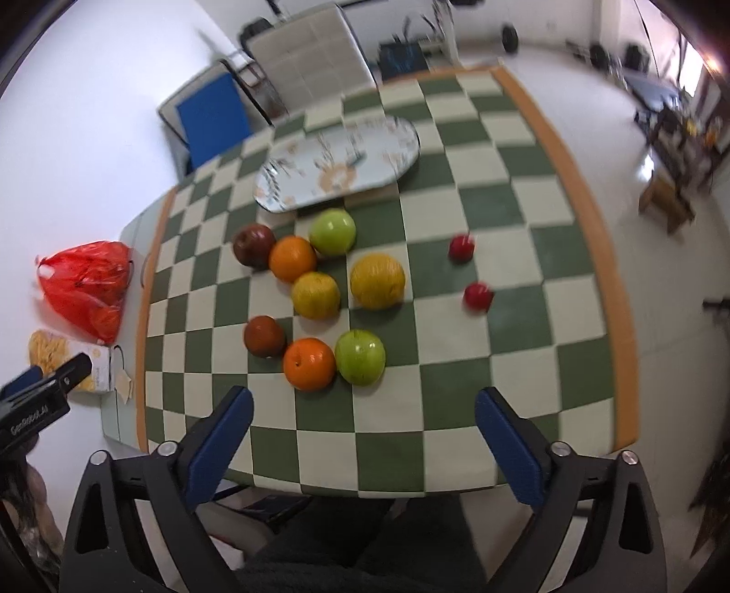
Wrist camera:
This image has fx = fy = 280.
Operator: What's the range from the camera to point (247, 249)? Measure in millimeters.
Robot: about 365 millimeters
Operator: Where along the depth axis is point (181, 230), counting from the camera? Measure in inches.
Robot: about 20.7 inches
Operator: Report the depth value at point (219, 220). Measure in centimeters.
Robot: about 48.2 centimeters
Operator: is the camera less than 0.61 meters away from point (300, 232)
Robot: yes
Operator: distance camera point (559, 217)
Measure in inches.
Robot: about 11.5 inches
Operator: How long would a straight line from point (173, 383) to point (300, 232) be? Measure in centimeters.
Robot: about 36.5 centimeters
